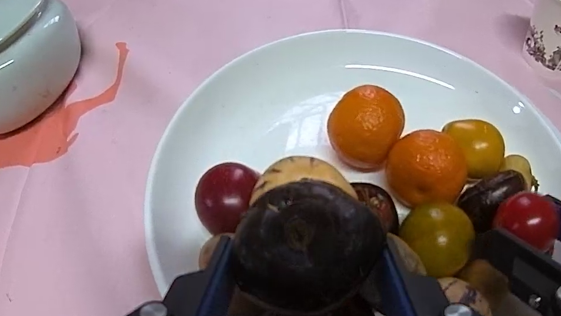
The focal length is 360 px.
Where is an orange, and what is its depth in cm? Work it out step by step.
Location: (364, 124)
Edge pixels: (344, 161), (385, 89)
Size in pixels = sqrt((385 - 344)**2 + (161 - 89)**2) = 83 px
Actual size ~ 4.7 cm
Depth = focal length * actual size / size in pixels = 360 * 4.7 / 83 = 20.4 cm
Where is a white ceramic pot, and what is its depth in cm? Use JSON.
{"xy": [12, 57], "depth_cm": 19.7}
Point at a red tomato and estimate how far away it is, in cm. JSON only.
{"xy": [525, 214], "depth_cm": 12.8}
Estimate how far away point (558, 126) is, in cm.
25.0
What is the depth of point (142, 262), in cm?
17.6
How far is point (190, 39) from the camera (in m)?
0.289
